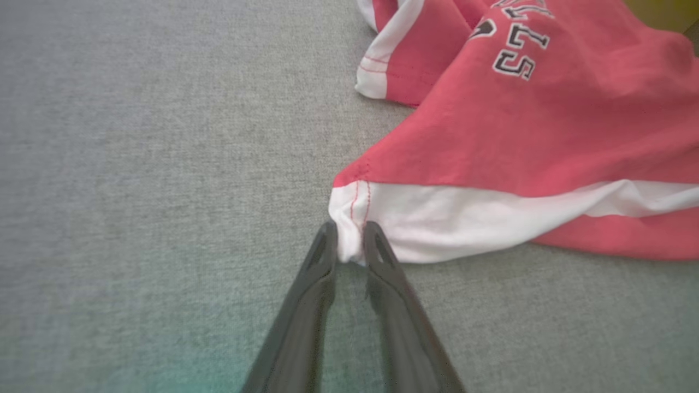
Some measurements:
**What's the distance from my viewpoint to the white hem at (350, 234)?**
9.8 centimetres

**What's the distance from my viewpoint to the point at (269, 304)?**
8.9 centimetres

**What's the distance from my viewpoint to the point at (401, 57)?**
12.7 centimetres

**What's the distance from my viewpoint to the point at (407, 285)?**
7.5 centimetres

